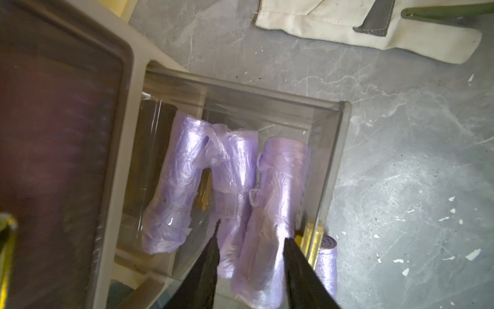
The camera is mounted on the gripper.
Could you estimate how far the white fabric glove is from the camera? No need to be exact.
209 mm
